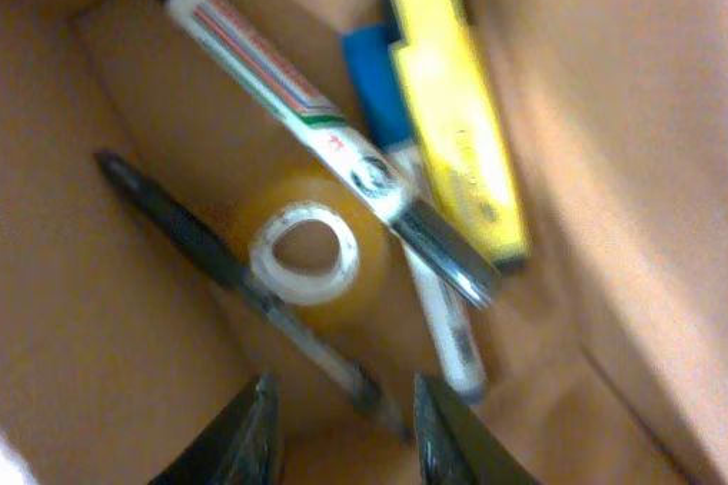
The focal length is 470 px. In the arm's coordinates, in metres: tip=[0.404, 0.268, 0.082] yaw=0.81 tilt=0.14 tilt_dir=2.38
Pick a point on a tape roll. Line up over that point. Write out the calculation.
Tape roll: at (329, 292)
Spot straight below the gripper: (350, 258)
Error right in the picture ≈ -0.007 m
Error up in the picture ≈ -0.014 m
Picture right, in the arm's axes = (cos(yaw), sin(yaw)) = (cos(0.81), sin(0.81)) = (0.689, 0.724)
Picture up, in the arm's axes = (-sin(yaw), cos(yaw)) = (-0.724, 0.689)
Move = error right × picture right + error up × picture up = -0.007 × (0.689, 0.724) + (-0.014) × (-0.724, 0.689) = (0.005, -0.015) m
New position = tip + move = (0.404, 0.268) + (0.005, -0.015) = (0.409, 0.253) m
Length of the move = √(0.005² + (-0.015)²) = 0.016 m
Lined up before the move (within 0.02 m)? 0.016 < 0.02, so yes
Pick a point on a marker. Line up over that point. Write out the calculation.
Marker: at (199, 7)
Spot straight below the gripper: (350, 258)
Error right in the picture ≈ -0.047 m
Error up in the picture ≈ 0.085 m
Picture right, in the arm's axes = (cos(yaw), sin(yaw)) = (cos(0.81), sin(0.81)) = (0.689, 0.724)
Picture up, in the arm's axes = (-sin(yaw), cos(yaw)) = (-0.724, 0.689)
Move = error right × picture right + error up × picture up = -0.047 × (0.689, 0.724) + 0.085 × (-0.724, 0.689) = (-0.094, 0.025) m
New position = tip + move = (0.404, 0.268) + (-0.094, 0.025) = (0.310, 0.293) m
Length of the move = √((-0.094)² + 0.025²) = 0.097 m
Lined up before the move (within 0.02 m)? 0.097 ≥ 0.02, so no
